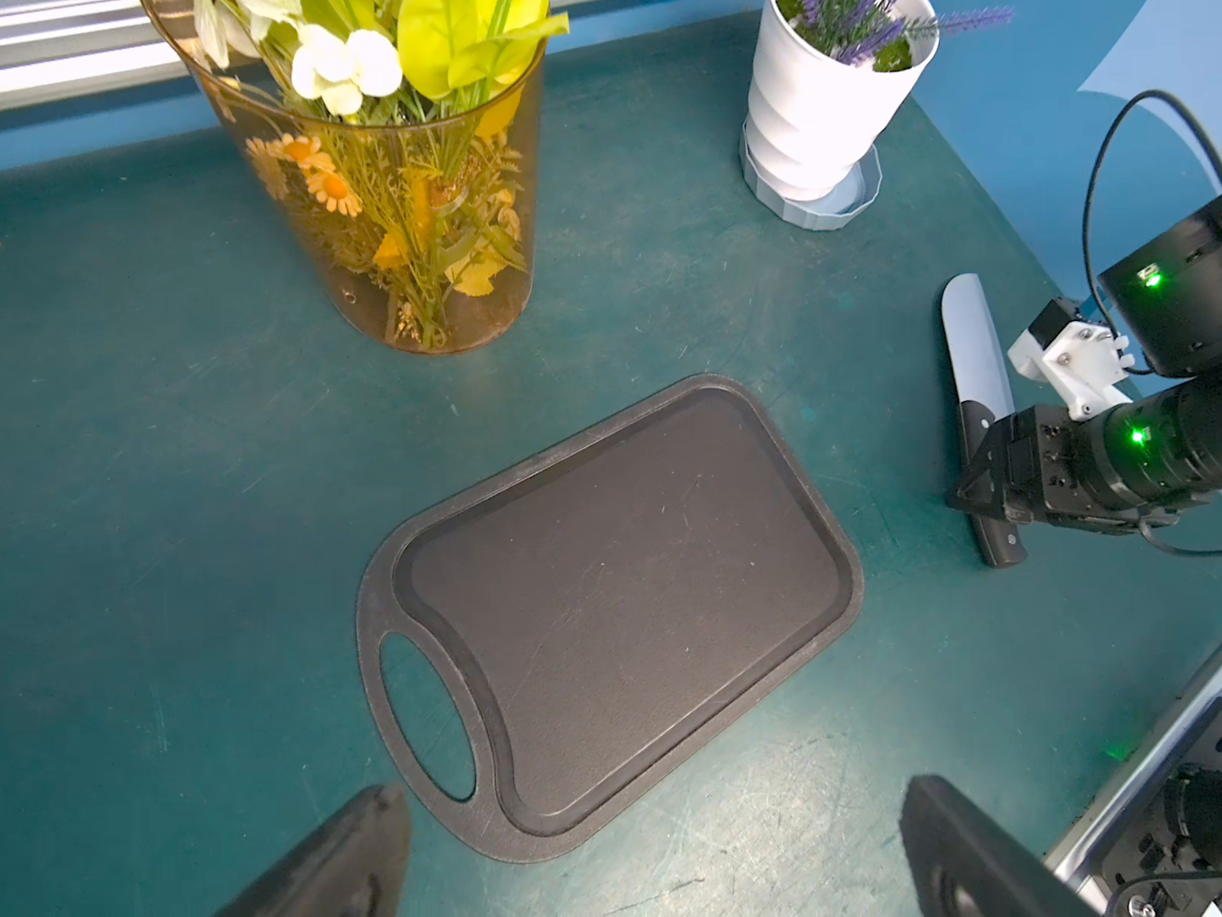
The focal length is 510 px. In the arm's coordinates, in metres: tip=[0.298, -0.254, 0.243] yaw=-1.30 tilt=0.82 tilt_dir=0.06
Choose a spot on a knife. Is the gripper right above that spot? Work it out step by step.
Knife: pixel (984, 396)
Going straight down, the gripper lands at: (576, 706)
Gap right in the picture ≈ 0.325 m
Gap up in the picture ≈ 0.219 m
Picture right, in the arm's axes = (cos(yaw), sin(yaw)) = (cos(-1.30), sin(-1.30)) = (0.267, -0.964)
Picture up, in the arm's axes = (-sin(yaw), cos(yaw)) = (0.964, 0.267)
Move = gap right × picture right + gap up × picture up = 0.325 × (0.267, -0.964) + 0.219 × (0.964, 0.267) = (0.298, -0.255) m
Target = tip + move = (0.298, -0.254) + (0.298, -0.255) = (0.596, -0.509) m
Length of the move = √(0.298² + (-0.255)²) = 0.392 m
Lined up (within 0.02 m)? 0.392 ≥ 0.02, so no
